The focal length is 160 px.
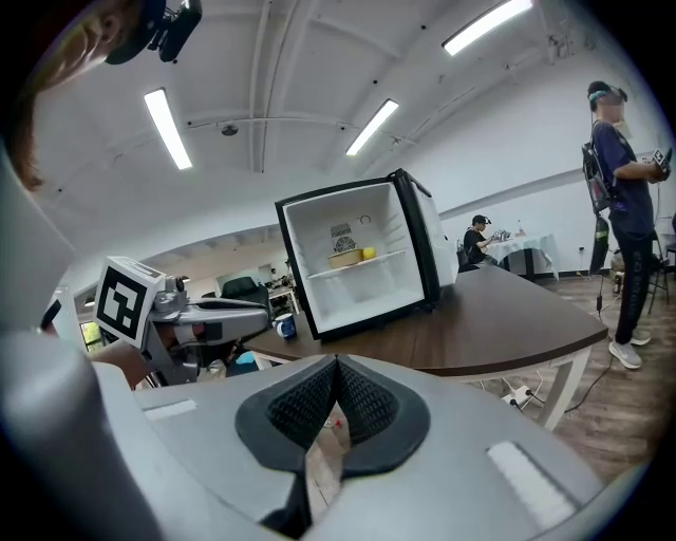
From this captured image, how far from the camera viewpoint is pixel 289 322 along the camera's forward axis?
25.50 inches

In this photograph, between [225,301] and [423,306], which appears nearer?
[225,301]

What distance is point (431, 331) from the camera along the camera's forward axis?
1.287 feet

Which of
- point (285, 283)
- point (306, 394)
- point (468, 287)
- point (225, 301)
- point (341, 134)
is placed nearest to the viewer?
point (306, 394)

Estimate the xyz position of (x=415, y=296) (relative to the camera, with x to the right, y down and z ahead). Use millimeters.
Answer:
(286, 90, 547)

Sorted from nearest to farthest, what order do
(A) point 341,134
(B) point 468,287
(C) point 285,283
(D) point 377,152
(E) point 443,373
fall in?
(E) point 443,373, (B) point 468,287, (A) point 341,134, (D) point 377,152, (C) point 285,283

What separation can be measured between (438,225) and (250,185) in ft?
12.600

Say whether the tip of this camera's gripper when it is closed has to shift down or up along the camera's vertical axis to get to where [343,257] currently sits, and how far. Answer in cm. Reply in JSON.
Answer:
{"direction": "up", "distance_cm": 10.2}

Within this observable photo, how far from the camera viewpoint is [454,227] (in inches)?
113.42

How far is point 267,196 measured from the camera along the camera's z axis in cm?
325.8

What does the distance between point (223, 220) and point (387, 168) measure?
426.1 centimetres

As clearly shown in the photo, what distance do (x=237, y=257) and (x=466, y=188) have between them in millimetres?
5698

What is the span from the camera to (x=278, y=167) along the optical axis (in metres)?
3.252

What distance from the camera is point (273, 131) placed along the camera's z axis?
7.202 feet

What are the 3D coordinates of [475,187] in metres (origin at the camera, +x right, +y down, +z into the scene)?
(2.577, -1.572, 2.217)

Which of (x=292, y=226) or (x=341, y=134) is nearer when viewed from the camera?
(x=292, y=226)

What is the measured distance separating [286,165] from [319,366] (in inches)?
167.17

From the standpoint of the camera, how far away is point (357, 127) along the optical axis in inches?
92.63

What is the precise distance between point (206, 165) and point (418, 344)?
4188 millimetres

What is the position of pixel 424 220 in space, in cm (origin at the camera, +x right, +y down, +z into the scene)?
(28.6, -17.0, 47.7)

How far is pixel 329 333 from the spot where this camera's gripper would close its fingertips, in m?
0.423

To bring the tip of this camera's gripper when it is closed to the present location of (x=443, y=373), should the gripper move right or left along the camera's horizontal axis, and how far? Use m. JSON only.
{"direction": "right", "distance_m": 0.221}

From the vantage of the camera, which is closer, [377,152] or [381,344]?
[381,344]

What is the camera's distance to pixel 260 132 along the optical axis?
2097mm

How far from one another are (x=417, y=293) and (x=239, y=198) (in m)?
3.896

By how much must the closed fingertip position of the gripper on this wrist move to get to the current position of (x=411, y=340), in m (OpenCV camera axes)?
(0.204, 0.132, 0.279)

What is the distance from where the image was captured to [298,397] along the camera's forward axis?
6.7cm
